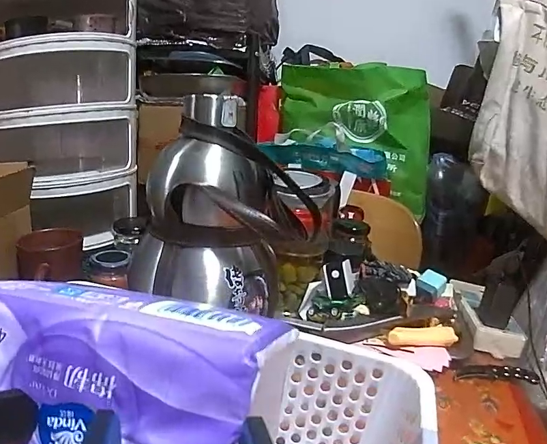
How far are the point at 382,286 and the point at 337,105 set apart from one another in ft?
1.863

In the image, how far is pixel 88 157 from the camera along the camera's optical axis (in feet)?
1.761

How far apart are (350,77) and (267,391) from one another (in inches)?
36.89

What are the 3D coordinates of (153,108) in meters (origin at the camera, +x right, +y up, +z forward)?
(-0.255, 0.265, 0.899)

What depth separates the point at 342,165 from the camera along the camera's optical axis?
97.1 centimetres

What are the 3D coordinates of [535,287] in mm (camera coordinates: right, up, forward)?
(499, -87, 671)

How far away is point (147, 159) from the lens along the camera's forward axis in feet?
3.004

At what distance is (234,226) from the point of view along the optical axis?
38.2 cm

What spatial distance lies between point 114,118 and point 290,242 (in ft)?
1.108

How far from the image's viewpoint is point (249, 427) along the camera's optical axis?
0.101 metres

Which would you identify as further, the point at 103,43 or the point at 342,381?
the point at 103,43

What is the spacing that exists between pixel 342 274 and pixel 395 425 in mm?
273

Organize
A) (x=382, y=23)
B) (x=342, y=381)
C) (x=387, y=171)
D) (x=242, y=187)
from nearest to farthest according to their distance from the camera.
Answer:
(x=342, y=381)
(x=242, y=187)
(x=387, y=171)
(x=382, y=23)

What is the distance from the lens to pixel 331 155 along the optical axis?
0.965 meters

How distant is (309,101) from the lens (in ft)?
3.346

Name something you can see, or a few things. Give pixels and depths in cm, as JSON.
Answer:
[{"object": "tissue pack", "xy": [127, 366], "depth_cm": 11.0}, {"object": "basket", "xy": [345, 414], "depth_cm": 28.3}]

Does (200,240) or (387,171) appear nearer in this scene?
(200,240)

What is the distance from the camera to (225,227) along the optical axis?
1.246 feet
